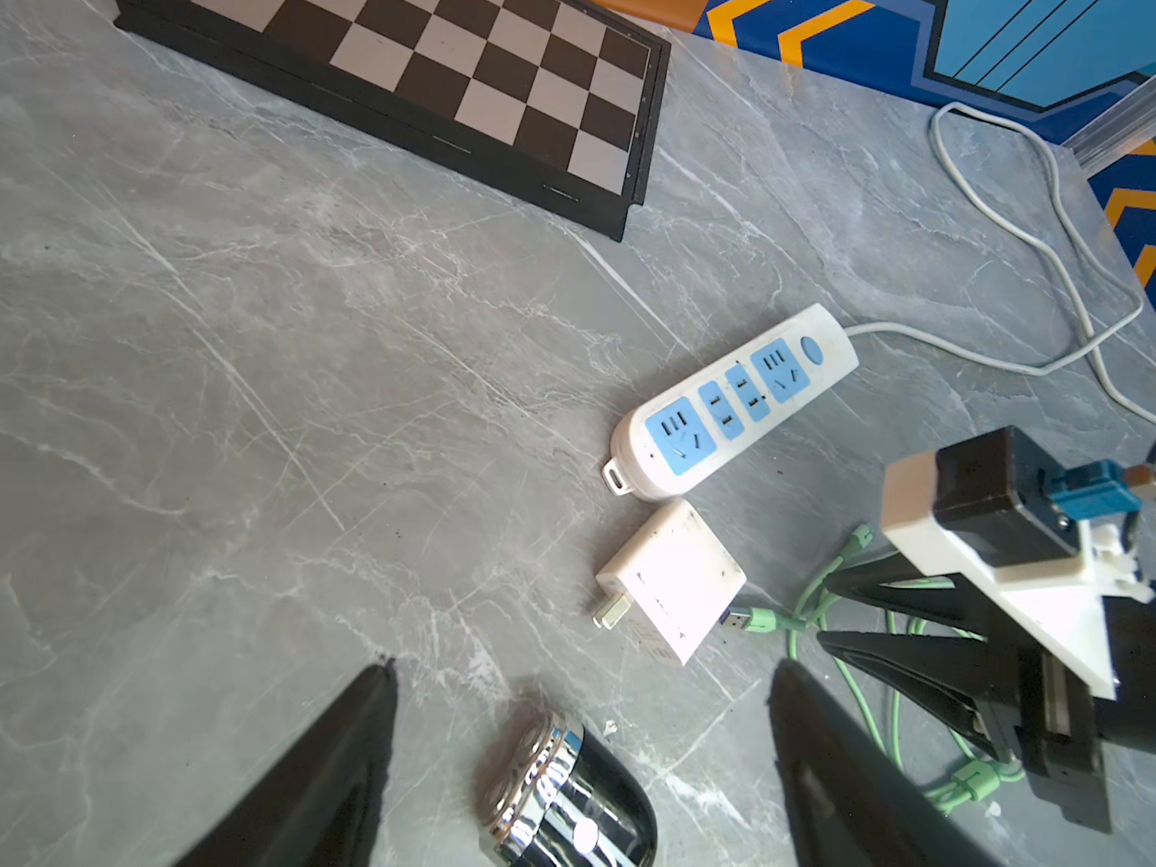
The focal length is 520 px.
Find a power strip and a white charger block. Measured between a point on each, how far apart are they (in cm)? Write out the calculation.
Power strip: at (670, 446), depth: about 28.3 cm
White charger block: at (670, 577), depth: about 25.5 cm
Difference in the image plane: about 5.8 cm
Depth difference = 28.3 - 25.5 = 2.8 cm
Total distance = sqrt(difference in the image plane^2 + depth difference^2) = sqrt(5.8^2 + 2.8^2) = 6.4 cm
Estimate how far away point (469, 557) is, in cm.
25.7
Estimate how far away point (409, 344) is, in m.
0.285
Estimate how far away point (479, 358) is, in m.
0.295
